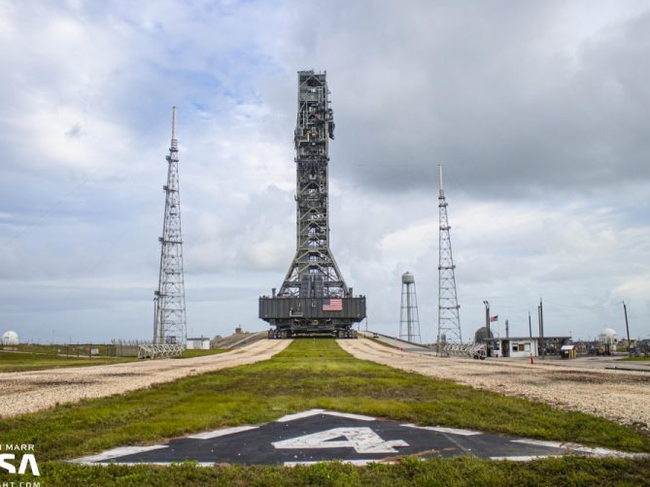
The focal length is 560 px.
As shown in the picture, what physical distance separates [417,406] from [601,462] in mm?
6987

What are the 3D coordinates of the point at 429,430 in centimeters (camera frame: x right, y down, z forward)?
(232, 415, 1251)

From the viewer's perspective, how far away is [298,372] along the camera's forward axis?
30816 millimetres

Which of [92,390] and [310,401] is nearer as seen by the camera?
[310,401]

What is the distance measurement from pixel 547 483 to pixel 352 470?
282 centimetres

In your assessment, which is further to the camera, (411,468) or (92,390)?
(92,390)

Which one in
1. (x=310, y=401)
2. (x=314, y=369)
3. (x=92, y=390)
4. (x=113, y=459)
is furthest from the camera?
(x=314, y=369)

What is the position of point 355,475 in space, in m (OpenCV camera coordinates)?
(0.44, 3.46, 8.36)

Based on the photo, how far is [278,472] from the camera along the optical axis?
859cm

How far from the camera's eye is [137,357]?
61003mm

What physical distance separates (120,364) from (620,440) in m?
42.8

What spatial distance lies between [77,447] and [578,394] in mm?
17458

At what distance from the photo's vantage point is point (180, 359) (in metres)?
55.3

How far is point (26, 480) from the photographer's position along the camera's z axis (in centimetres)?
816

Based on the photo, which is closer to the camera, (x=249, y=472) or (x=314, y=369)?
(x=249, y=472)

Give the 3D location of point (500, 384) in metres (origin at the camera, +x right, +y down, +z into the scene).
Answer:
(7.86, 6.35, 25.38)

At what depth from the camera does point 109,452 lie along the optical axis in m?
10.1

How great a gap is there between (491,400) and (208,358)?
41.1 metres

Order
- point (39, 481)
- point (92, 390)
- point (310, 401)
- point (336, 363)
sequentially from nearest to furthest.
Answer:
point (39, 481), point (310, 401), point (92, 390), point (336, 363)

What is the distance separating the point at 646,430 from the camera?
1247 centimetres

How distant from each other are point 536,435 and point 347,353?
157ft

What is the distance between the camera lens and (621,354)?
255 ft

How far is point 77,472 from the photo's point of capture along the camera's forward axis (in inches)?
334
